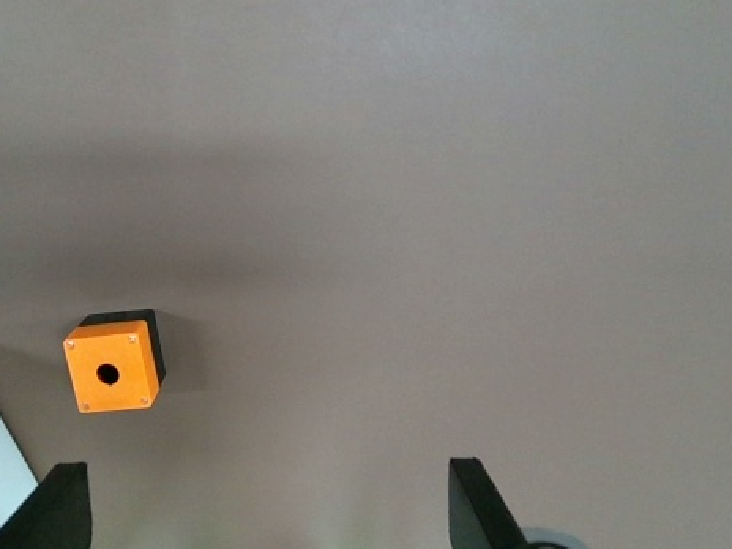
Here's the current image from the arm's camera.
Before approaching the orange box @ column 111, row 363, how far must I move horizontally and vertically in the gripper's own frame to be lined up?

17.1 cm to the left, then 9.6 cm down

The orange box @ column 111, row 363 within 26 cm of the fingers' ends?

no

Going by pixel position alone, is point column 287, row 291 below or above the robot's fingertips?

above

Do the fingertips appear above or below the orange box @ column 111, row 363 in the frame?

below

